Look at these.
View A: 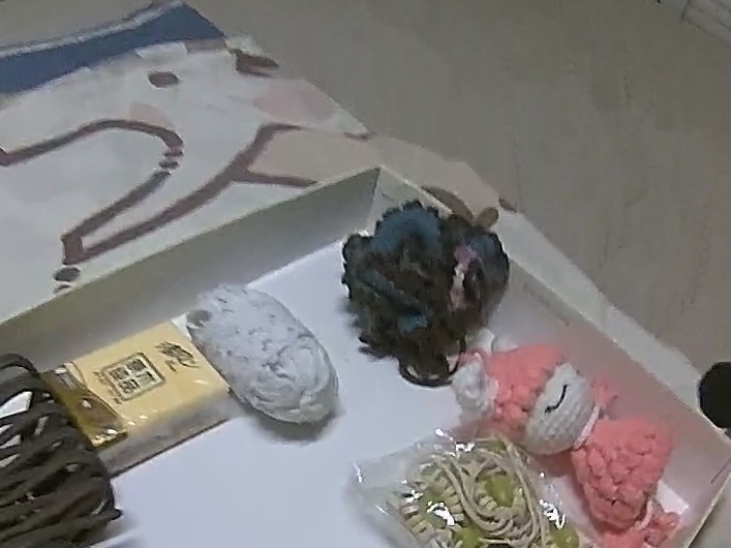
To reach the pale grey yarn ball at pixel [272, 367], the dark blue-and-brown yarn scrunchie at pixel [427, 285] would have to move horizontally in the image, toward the left.
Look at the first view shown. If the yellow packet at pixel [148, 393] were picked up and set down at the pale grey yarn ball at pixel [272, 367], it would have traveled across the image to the right.
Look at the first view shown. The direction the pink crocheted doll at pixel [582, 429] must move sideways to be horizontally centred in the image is left.
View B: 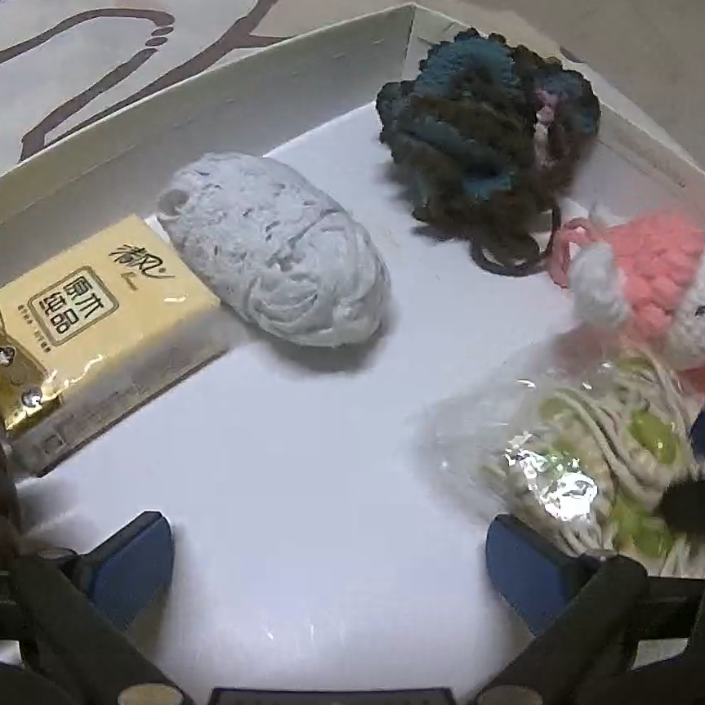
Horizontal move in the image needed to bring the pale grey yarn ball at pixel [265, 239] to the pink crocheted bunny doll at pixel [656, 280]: right.
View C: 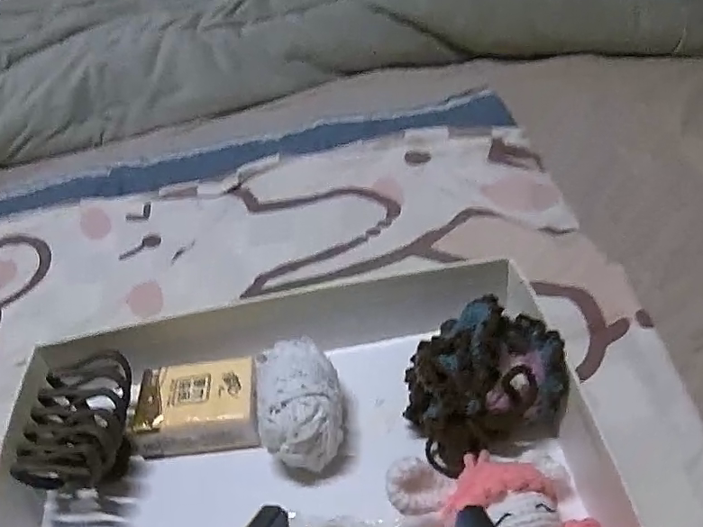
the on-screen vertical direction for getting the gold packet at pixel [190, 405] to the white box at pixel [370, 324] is up
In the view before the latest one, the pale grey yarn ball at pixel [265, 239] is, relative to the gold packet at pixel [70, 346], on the right.
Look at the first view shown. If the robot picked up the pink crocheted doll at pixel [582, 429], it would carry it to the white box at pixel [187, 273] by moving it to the left in the frame.
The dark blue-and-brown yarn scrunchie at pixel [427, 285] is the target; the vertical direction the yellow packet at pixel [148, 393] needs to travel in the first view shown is up.
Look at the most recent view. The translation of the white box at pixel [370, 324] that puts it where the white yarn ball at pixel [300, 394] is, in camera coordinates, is 3.7 cm left, 4.0 cm down and 7.3 cm back.
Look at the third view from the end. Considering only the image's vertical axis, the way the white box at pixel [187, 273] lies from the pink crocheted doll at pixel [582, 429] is up.
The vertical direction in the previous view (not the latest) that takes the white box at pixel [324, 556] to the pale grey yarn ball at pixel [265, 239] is up.
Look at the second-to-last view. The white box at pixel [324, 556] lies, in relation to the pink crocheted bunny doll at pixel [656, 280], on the left side of it in the image.
